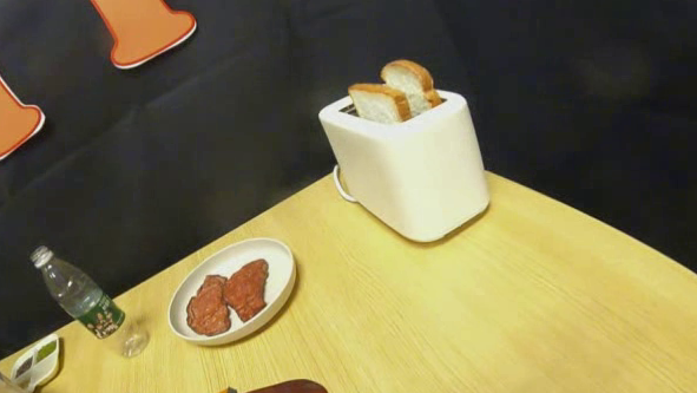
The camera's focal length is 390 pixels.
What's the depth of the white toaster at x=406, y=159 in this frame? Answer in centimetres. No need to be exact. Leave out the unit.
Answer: 38
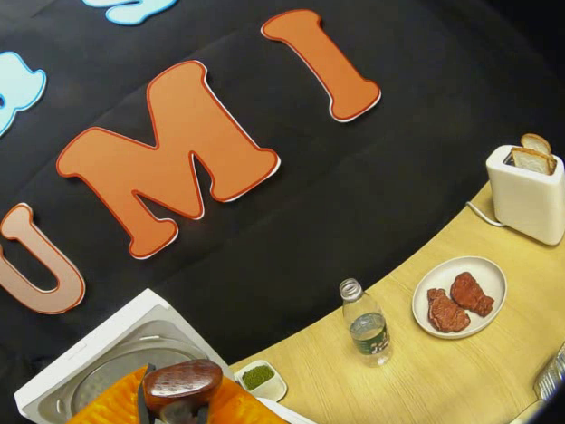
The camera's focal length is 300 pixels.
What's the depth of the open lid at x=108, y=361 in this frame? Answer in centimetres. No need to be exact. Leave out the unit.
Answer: 21
